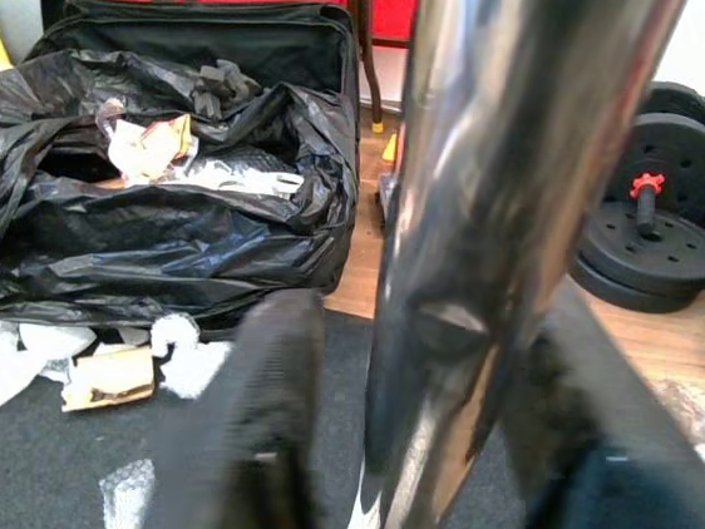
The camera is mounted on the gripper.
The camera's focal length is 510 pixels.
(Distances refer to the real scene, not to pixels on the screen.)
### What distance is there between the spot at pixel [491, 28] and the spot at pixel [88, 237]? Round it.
about 25 inches

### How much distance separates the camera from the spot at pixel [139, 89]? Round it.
about 32 inches

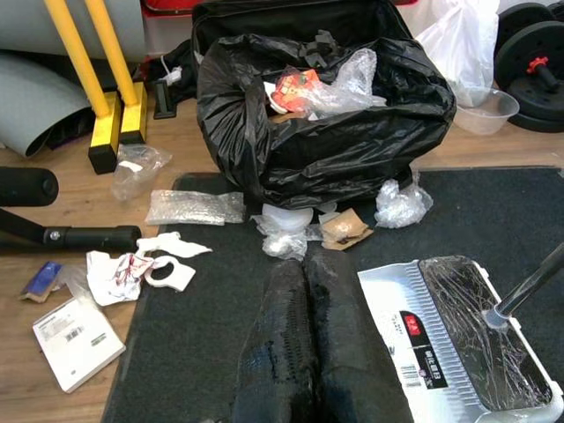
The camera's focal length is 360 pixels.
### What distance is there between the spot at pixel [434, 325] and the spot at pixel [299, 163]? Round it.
about 15 inches

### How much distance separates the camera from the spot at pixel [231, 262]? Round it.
about 27 inches

